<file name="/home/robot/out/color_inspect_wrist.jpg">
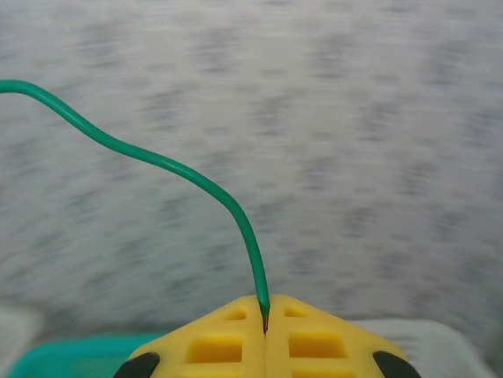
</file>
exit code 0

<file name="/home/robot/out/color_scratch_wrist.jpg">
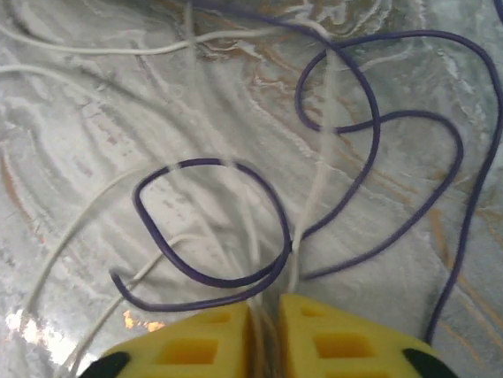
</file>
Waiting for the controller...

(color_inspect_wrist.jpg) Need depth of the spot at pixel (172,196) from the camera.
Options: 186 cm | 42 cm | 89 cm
42 cm
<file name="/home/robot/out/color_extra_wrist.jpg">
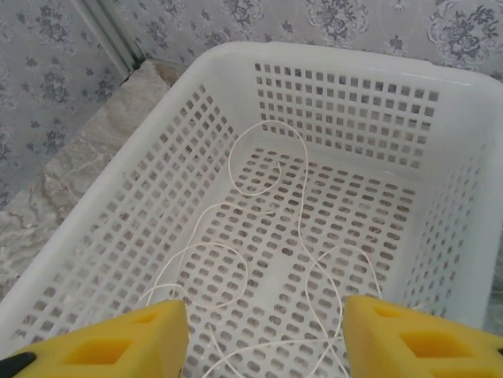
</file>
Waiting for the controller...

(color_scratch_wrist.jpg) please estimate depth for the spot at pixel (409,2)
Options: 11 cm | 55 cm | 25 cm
11 cm
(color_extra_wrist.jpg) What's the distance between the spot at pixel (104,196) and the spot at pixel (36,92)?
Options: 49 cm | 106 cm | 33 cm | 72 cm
33 cm
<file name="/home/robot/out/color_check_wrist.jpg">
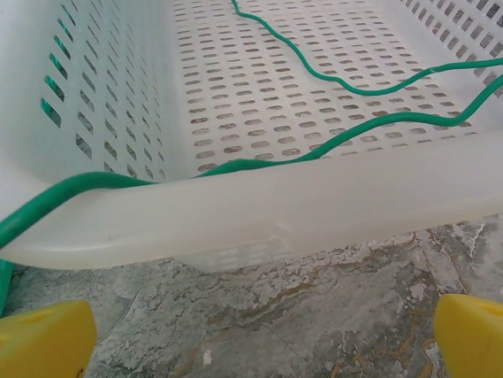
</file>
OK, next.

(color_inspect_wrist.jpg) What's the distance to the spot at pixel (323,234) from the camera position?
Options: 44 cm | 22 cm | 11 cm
44 cm
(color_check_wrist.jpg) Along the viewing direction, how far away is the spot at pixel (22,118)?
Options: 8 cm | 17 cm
8 cm
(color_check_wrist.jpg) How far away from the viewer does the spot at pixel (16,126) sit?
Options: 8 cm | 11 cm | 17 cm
8 cm
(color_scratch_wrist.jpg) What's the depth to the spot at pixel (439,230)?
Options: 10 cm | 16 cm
10 cm
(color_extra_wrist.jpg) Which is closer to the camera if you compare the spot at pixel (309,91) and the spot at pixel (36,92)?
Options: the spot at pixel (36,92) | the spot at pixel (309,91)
the spot at pixel (309,91)
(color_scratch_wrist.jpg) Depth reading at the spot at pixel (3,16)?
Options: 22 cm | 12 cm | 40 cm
12 cm
